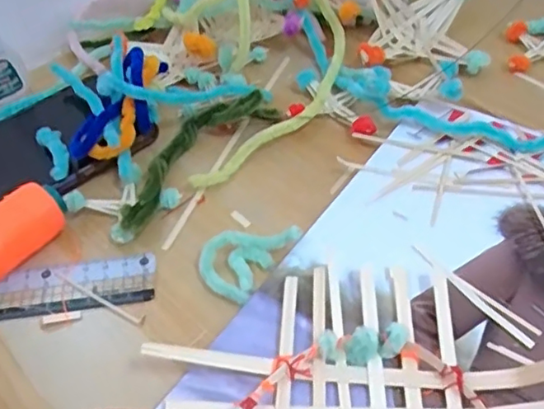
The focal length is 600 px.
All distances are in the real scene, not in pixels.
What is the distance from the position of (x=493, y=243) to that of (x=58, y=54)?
33.0cm

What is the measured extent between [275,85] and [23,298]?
8.10 inches

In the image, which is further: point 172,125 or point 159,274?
point 172,125

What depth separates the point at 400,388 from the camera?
24.2 cm

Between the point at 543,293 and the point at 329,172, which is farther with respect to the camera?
the point at 329,172

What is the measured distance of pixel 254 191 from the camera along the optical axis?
1.109ft

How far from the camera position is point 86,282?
11.72 inches

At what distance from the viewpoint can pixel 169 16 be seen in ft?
1.377

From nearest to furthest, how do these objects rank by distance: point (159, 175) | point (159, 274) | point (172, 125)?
point (159, 274)
point (159, 175)
point (172, 125)

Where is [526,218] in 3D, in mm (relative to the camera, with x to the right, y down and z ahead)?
(128, 7, 299)

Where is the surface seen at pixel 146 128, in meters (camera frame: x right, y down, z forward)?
(-0.075, -0.045, 0.356)

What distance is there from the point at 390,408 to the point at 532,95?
0.806 ft

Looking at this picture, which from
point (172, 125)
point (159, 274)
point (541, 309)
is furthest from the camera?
point (172, 125)

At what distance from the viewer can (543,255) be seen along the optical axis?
283 millimetres

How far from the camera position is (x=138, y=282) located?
295mm

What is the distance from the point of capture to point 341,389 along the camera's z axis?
0.799 feet

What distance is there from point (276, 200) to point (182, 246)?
5.9 cm

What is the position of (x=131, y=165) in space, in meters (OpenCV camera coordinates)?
(-0.081, -0.022, 0.342)

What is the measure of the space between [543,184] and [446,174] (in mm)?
49

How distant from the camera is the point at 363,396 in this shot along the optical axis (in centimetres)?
24.2

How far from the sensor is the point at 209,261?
0.970 feet

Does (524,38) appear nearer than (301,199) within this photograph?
No

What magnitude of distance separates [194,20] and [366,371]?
0.273 metres
